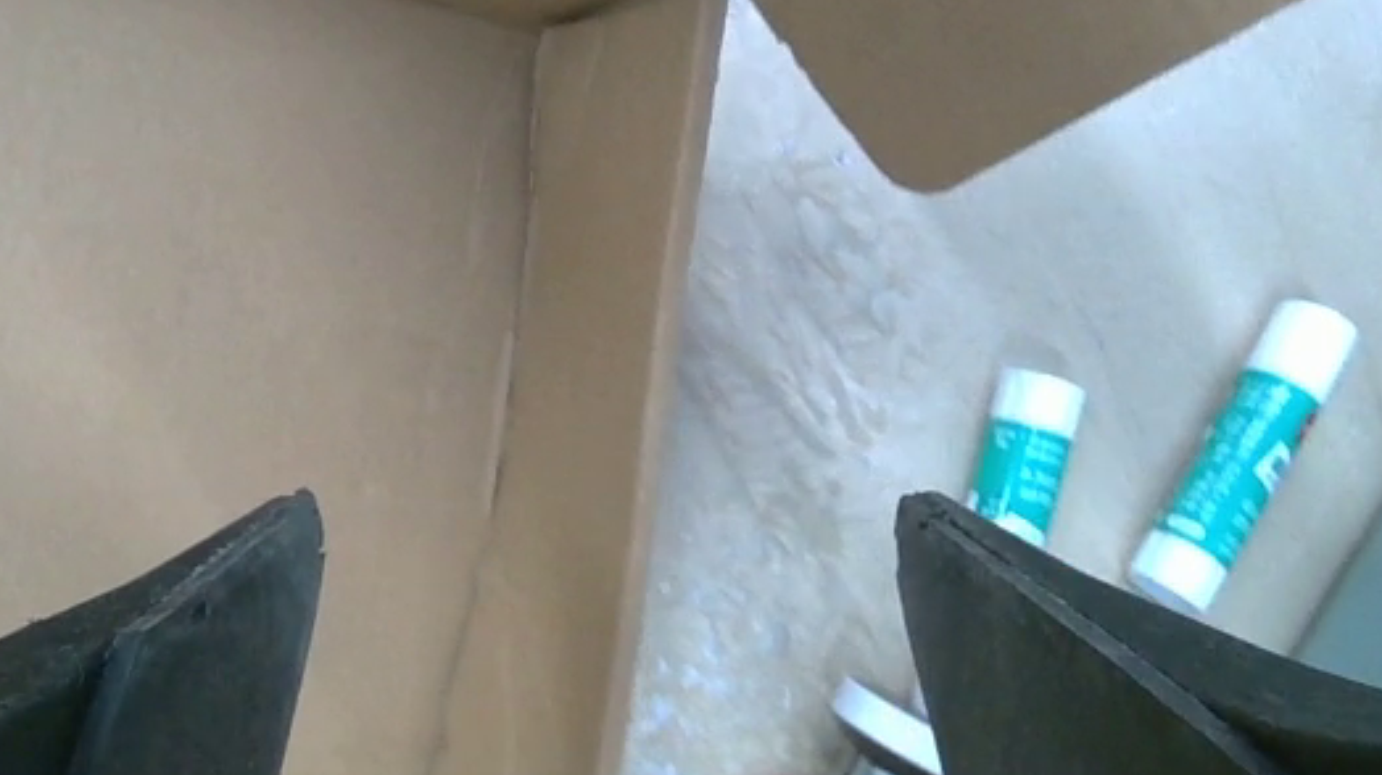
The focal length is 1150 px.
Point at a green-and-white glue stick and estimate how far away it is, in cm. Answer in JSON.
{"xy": [1035, 399], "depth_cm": 26.3}
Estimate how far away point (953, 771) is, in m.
0.123
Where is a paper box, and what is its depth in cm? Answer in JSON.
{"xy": [48, 228], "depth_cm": 20.4}
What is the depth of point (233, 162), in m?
0.218
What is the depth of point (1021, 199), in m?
0.286
